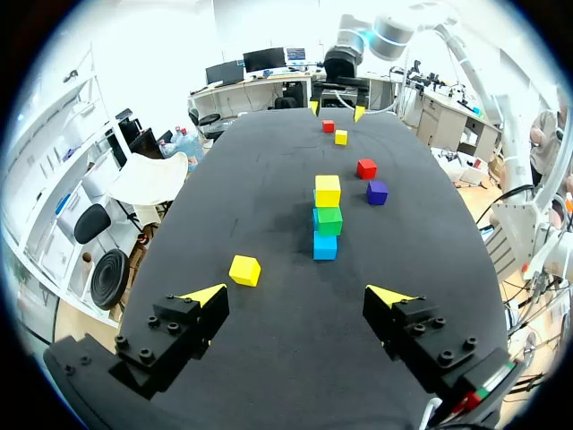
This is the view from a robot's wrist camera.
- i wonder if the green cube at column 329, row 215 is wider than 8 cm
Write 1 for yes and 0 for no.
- 0
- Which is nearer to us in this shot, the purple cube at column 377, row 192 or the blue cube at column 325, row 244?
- The blue cube
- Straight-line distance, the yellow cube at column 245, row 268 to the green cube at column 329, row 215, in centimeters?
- 12.7 cm
